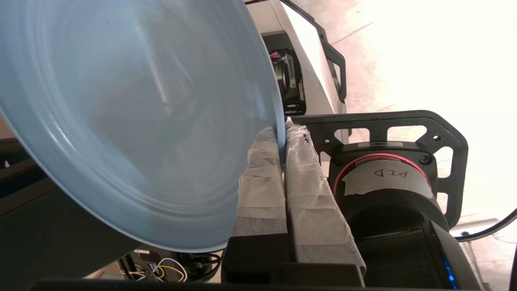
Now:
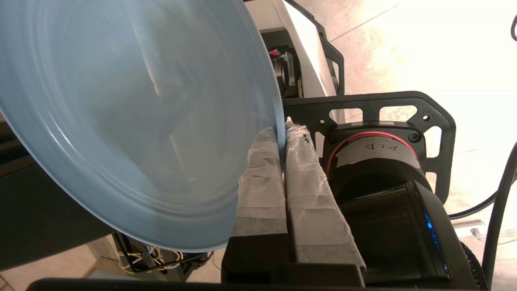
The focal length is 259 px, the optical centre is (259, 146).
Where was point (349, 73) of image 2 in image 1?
[350, 73]
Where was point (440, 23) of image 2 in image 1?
[442, 21]
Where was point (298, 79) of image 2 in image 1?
[299, 81]
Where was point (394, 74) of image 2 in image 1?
[396, 74]
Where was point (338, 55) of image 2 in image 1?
[339, 56]
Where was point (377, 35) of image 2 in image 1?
[379, 34]
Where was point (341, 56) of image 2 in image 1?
[342, 58]
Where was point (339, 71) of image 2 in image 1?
[340, 72]
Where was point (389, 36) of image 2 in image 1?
[391, 35]
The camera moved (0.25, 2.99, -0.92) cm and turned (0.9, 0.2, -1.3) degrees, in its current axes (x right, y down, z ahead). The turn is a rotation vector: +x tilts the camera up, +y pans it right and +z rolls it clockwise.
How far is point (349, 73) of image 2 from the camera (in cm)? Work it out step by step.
Match in image 1: (350, 73)
Lens distortion: small
With the camera's turn undone = (350, 73) rotated by (-0.9, -0.2, 1.3) degrees = (350, 80)
Parallax in y = 80 - 73 = 7 px, too small to triangulate
Depth ≈ 103.3 cm
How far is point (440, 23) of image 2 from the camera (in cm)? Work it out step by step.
Match in image 1: (442, 21)
Lens distortion: small
With the camera's turn undone = (442, 21) rotated by (-0.9, -0.2, 1.3) degrees = (442, 30)
Parallax in y = 30 - 23 = 7 px, too small to triangulate
Depth ≈ 87.6 cm
